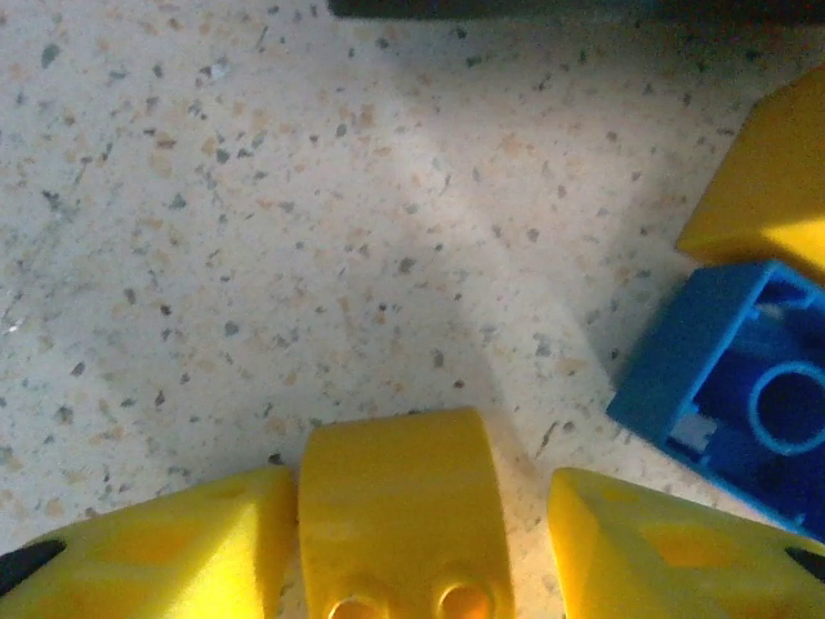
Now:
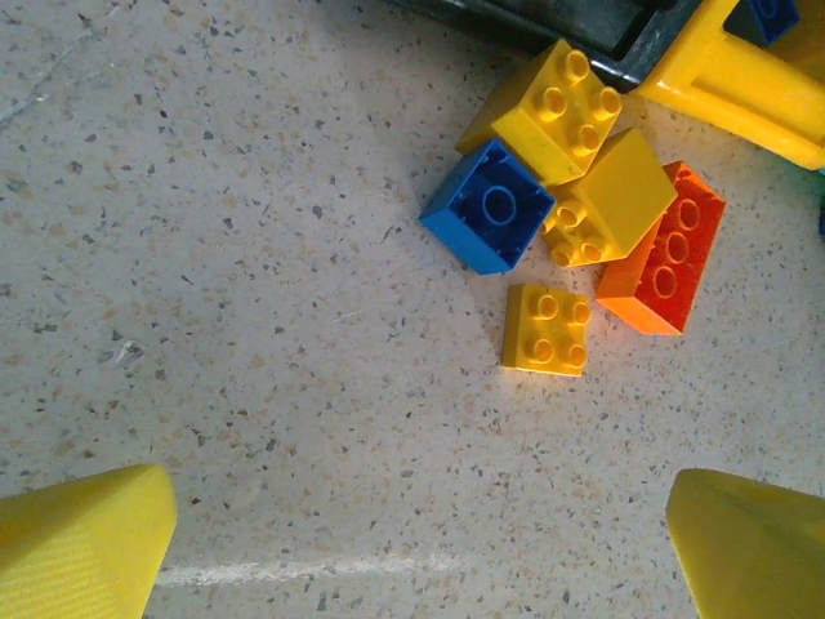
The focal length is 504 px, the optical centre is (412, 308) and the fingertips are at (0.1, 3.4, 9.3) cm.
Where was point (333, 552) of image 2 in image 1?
out of view
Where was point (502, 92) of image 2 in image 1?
[781, 140]
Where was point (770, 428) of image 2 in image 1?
out of view
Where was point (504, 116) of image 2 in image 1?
[800, 223]
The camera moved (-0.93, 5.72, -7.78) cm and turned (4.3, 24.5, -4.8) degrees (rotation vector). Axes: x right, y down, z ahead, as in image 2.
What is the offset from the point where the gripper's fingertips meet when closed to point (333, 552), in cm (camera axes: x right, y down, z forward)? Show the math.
Match in image 1: out of view, so can't triangulate
Estimated depth: about 16.0 cm
Right of the camera = (x - centre x) * depth / focal length = (333 - 412) * 16.0 / 504 = -2.5 cm
Down from the camera = (y - centre y) * depth / focal length = (552 - 308) * 16.0 / 504 = 7.7 cm
From the fingertips = (right, down, depth) - fingertips = (-2.5, 7.7, 16.0) - (0.1, 3.4, 9.3) = (-2.6, 4.3, 6.7) cm
Would the fingertips close on that exact spot? no
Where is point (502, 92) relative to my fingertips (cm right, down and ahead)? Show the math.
Match in image 1: (781, 140)
Lens distortion: small
Without the rotation = (781, 140) rotated by (-4.3, -24.5, 4.8) degrees = (521, 224)
Parallax in y = 224 - 92 = 132 px
Pixels from centre = 224 - 308 = -84 px
Depth = (focal length * move down - pixels from centre * move ahead) / parallax = (504 * 5.72 - (-84) * (-7.78)) / 132 = (2882.88 - 653.52) / 132 = 2229.36 / 132 = 16.9 cm
Right of the camera = (x - centre x) * depth / focal length = (502 - 412) * 16.9 / 504 = 3.0 cm
Down from the camera = (y - centre y) * depth / focal length = (92 - 308) * 16.9 / 504 = -7.2 cm
From the fingertips = (right, down, depth) - fingertips = (3.0, -7.2, 16.9) - (0.1, 3.4, 9.3) = (2.9, -10.6, 7.6) cm
Would the fingertips close on that exact spot? no
